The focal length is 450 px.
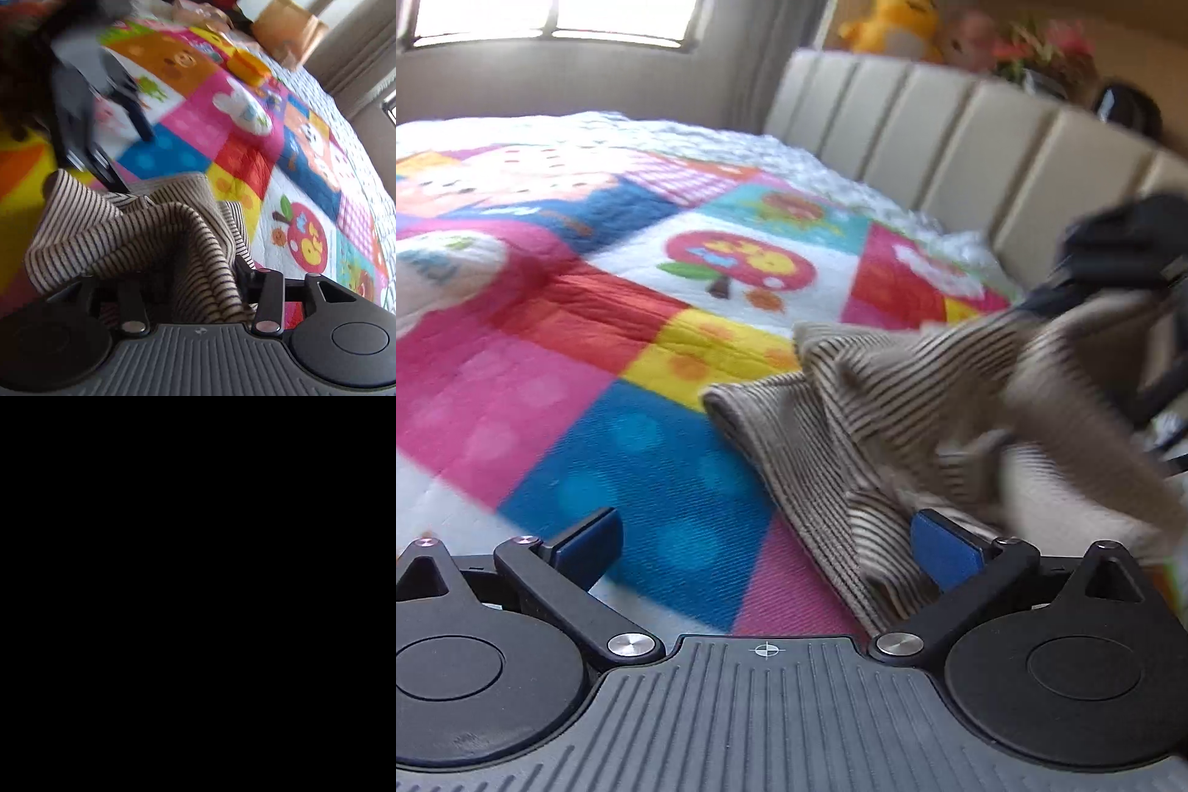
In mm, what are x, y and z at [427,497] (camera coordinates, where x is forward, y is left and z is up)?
(128, 137, -39)

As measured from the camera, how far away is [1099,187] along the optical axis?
51.2 centimetres

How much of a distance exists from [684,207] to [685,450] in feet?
1.169

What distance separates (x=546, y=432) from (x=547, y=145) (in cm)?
65.6

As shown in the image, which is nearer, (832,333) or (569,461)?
(569,461)

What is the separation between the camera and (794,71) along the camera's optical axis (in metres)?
1.099

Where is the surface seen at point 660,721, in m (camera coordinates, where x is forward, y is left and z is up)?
(0.042, 0.015, -0.038)

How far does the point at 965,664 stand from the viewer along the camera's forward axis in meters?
0.054

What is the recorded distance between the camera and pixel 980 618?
6.8 cm

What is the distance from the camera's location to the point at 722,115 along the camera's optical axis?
1845 millimetres

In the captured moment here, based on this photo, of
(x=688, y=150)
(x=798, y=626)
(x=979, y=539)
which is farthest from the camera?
(x=688, y=150)

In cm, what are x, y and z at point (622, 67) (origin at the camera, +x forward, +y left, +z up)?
(150.6, 71.1, 144.0)

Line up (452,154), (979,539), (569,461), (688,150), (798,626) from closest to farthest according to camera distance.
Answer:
(979,539) → (798,626) → (569,461) → (452,154) → (688,150)

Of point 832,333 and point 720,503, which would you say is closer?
point 720,503

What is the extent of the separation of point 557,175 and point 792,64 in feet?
3.411

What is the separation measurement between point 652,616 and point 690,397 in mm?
115

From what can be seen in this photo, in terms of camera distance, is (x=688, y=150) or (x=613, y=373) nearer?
(x=613, y=373)

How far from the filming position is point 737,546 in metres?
0.165

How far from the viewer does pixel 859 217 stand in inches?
23.97

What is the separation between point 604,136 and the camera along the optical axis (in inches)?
29.23

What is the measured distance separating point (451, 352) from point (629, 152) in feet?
1.721

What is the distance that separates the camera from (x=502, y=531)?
13.4cm

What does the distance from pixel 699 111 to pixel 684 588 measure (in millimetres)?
2185
